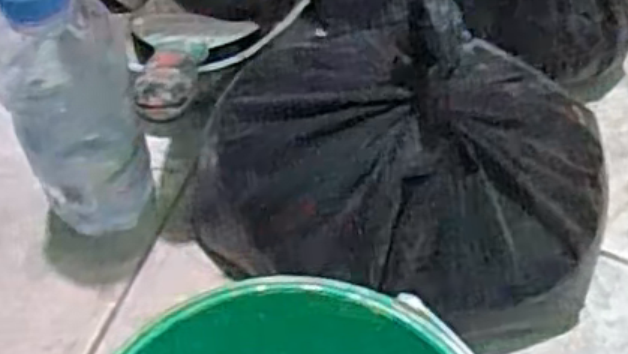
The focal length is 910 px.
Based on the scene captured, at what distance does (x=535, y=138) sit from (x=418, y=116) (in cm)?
7.9

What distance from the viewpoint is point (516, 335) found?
56.3 centimetres

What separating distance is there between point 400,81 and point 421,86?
1.5 cm

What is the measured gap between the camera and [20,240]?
58.6cm

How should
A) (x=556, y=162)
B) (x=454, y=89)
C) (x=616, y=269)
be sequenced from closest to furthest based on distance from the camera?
(x=454, y=89)
(x=556, y=162)
(x=616, y=269)

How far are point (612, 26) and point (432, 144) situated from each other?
0.19 meters

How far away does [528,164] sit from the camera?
50.5cm

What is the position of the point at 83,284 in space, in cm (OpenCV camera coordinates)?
(-14.5, 6.7, 57.4)

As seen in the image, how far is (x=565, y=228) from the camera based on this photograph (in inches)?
20.32

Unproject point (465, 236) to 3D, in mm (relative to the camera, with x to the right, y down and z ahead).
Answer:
(83, 32, 508)

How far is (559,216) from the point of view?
0.52 m

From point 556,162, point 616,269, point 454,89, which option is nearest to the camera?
point 454,89

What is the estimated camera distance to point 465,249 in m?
0.51

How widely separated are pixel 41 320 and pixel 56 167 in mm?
114

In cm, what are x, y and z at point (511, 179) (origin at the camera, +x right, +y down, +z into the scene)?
(10.7, 0.1, 49.7)

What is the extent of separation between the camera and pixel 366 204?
19.88 inches

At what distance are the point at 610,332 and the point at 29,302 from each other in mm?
359

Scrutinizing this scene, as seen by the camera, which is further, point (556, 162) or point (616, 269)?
point (616, 269)

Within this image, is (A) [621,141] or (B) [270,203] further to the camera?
(A) [621,141]

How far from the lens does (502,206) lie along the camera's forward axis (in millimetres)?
499

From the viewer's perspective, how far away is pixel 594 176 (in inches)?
21.34

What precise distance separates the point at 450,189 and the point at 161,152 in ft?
0.71
